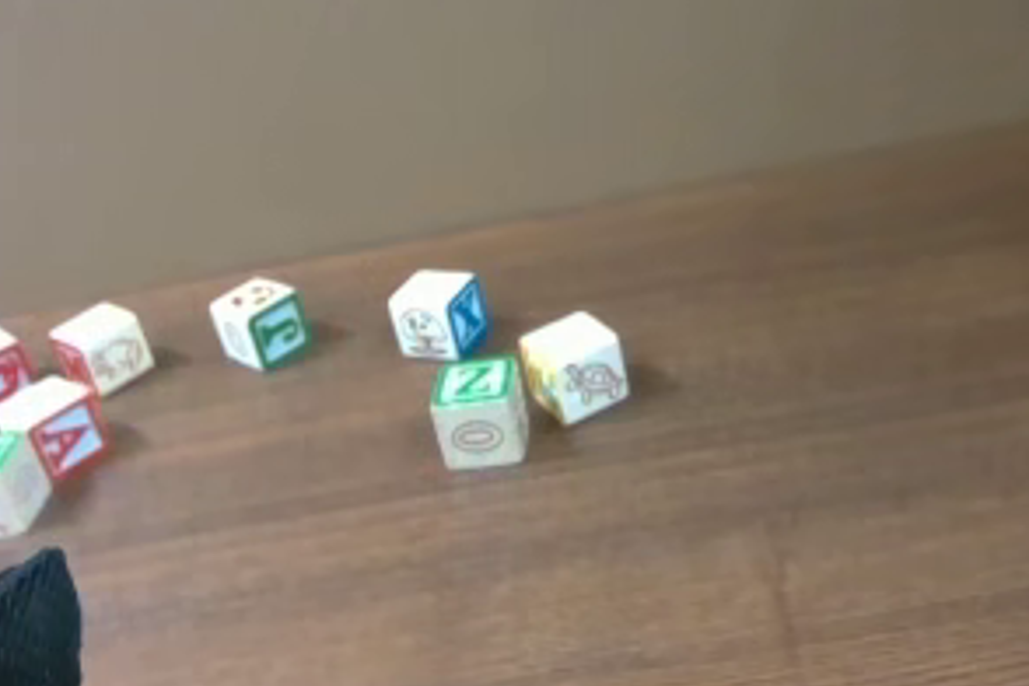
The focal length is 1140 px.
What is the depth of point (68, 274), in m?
0.632
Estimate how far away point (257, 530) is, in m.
0.424
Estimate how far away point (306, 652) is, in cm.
36.2
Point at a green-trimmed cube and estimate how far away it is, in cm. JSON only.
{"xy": [481, 418], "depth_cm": 42.8}
